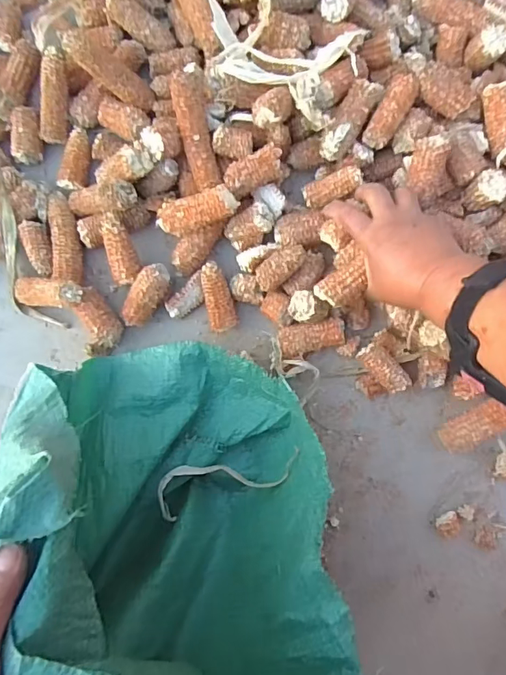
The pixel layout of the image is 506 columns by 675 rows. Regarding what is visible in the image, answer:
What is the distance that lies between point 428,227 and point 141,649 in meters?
0.438

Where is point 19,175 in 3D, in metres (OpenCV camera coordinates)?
(-0.254, -0.176, 0.508)

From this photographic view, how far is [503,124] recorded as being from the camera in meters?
0.458

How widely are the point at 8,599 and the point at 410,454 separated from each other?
390 millimetres

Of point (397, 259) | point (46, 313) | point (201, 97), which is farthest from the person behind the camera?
point (46, 313)

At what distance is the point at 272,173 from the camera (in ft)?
1.534

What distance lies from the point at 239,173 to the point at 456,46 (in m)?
0.278

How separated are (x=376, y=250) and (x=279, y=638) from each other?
33.0 centimetres

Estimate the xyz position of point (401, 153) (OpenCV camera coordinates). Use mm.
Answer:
(154, -192, 485)

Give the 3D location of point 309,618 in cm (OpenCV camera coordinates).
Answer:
(4.3, 21.3, 35.3)

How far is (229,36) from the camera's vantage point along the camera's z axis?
0.477 meters

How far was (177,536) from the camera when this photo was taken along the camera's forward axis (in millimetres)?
452

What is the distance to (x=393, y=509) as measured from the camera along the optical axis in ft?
1.619

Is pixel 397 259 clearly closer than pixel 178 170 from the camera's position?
Yes

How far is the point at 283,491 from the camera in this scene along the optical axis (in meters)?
0.447

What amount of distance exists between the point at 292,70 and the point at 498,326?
337 mm

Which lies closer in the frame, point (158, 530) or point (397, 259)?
point (397, 259)

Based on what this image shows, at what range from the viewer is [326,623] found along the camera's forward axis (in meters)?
0.346

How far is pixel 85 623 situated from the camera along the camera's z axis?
26.5 centimetres

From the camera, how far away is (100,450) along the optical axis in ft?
1.515

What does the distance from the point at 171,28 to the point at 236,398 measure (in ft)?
1.377

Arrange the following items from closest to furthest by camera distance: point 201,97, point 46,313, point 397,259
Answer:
point 397,259 → point 201,97 → point 46,313
